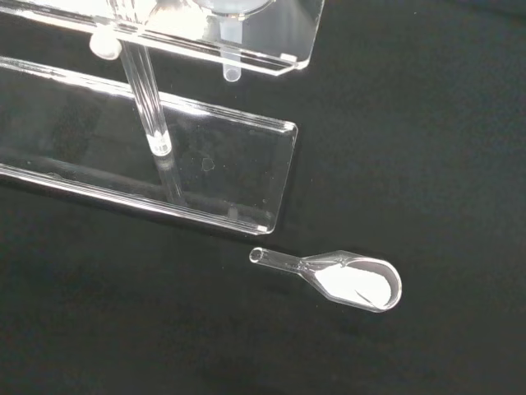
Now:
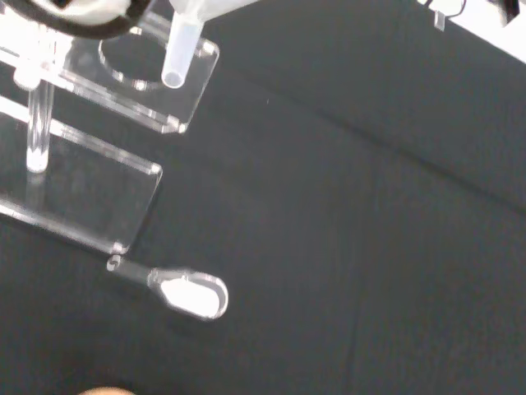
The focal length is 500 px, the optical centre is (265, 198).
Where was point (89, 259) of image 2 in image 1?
[232, 248]
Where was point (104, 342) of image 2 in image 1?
[259, 346]
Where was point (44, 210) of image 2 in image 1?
[176, 197]
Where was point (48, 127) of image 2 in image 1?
[158, 102]
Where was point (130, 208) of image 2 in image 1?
[268, 182]
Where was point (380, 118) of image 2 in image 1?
out of view
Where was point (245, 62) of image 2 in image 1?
out of view
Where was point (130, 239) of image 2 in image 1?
[273, 220]
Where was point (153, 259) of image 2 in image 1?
[302, 241]
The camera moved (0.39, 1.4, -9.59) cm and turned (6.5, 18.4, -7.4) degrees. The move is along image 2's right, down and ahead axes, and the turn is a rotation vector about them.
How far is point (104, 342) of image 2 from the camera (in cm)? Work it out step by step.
In image 1: (259, 346)
Lens distortion: small
With the camera's turn undone = (259, 346) rotated by (-6.5, -18.4, 7.4) degrees = (62, 409)
Shift in y = 409 - 342 = 67 px
Pixels from centre = 409 - 198 = 211 px
Depth = (focal length · move down - pixels from centre · move ahead) / shift = (500 · 1.4 - 211 · (-9.59)) / 67 = (700 - (-2023.49)) / 67 = 2723.49 / 67 = 40.6 cm
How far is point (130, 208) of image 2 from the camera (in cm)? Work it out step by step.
In image 1: (268, 182)
Lens distortion: small
With the camera's turn undone = (268, 182) rotated by (-6.5, -18.4, 7.4) degrees = (100, 230)
Shift in x = 100 - 130 = -30 px
Pixels from centre = 100 - 265 = -165 px
Depth = (focal length · move right - pixels from centre · move ahead) / shift = (500 · 0.39 - (-165) · (-9.59)) / (-30) = (195 - 1582.35) / (-30) = -1387.35 / (-30) = 46.2 cm
